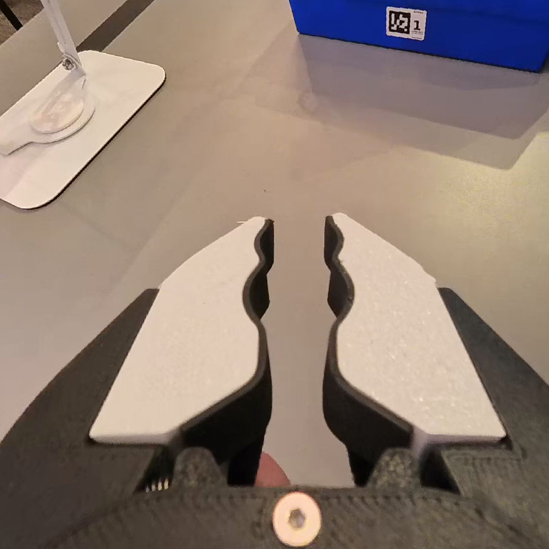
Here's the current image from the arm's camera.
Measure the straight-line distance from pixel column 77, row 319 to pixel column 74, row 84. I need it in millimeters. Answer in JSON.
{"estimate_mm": 315}
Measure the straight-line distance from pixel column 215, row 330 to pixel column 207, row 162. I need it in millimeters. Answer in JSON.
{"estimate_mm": 322}
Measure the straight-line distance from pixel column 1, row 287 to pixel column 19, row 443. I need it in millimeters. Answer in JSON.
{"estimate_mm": 355}
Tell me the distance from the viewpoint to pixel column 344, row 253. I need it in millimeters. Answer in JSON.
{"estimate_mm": 105}
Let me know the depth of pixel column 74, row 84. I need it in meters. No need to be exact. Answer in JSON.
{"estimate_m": 0.47}
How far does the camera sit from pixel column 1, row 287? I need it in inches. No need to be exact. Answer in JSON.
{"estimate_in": 14}
